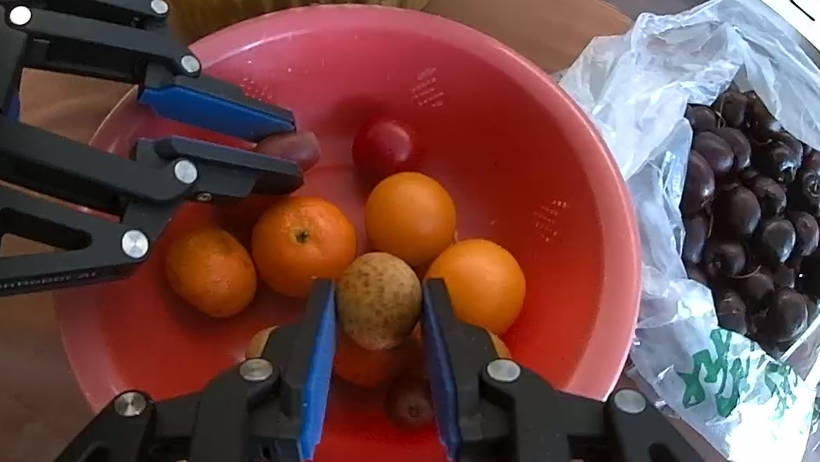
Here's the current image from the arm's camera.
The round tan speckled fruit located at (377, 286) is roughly 2cm across.
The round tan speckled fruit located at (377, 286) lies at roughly 11cm from the camera.
